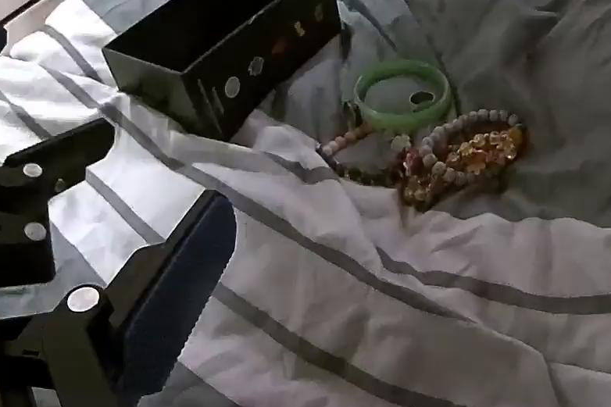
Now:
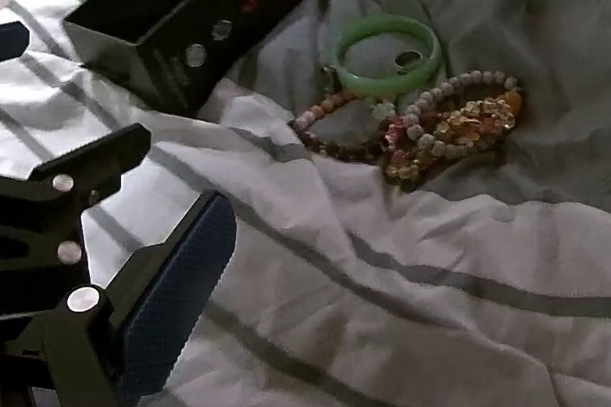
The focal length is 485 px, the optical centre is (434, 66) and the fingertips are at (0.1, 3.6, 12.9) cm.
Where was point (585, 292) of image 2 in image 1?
[576, 293]
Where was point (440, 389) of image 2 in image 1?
[449, 379]
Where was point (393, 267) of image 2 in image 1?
[410, 273]
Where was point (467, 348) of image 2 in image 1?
[475, 338]
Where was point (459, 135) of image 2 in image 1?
[468, 164]
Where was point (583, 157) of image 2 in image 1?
[574, 183]
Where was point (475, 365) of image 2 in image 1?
[480, 358]
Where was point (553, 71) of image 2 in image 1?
[549, 111]
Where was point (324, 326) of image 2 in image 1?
[349, 322]
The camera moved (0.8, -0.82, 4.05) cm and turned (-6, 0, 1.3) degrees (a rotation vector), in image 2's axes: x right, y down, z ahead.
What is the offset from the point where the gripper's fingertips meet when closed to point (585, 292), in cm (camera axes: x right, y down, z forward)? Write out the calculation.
Match in image 1: (576, 293)
Lens distortion: significant, but it mostly cancels in the depth
Without the rotation = (576, 293) rotated by (6, 0, -1.3) degrees = (574, 231)
Disparity in y = 231 - 292 = -61 px
Pixels from centre = 231 - 66 = 165 px
Depth = (focal length × move down - pixels from centre × move ahead) / disparity = (485 × (-0.82) - 165 × 4.05) / (-61) = (-397.7 - 668.25) / (-61) = -1065.95 / (-61) = 17.5 cm
Right of the camera ≈ 6.1 cm
Down from the camera ≈ 9.2 cm
From the fingertips = (right, down, depth) - fingertips = (6.1, 9.2, 17.5) - (0.1, 3.6, 12.9) = (6.0, 5.6, 4.6) cm
Between the fingers? no
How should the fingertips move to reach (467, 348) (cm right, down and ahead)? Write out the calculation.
Match in image 1: (475, 338)
Lens distortion: significant, but it mostly cancels in the depth
Without the rotation = (475, 338) rotated by (6, 0, -1.3) degrees = (478, 274)
Disparity in y = 274 - 348 = -74 px
Pixels from centre = 274 - 66 = 208 px
Depth = (focal length × move down - pixels from centre × move ahead) / disparity = (485 × (-0.82) - 208 × 4.05) / (-74) = (-397.7 - 842.4) / (-74) = -1240.1 / (-74) = 16.8 cm
Right of the camera ≈ 1.3 cm
Down from the camera ≈ 11.1 cm
From the fingertips = (right, down, depth) - fingertips = (1.3, 11.1, 16.8) - (0.1, 3.6, 12.9) = (1.2, 7.5, 3.9) cm
Between the fingers? no
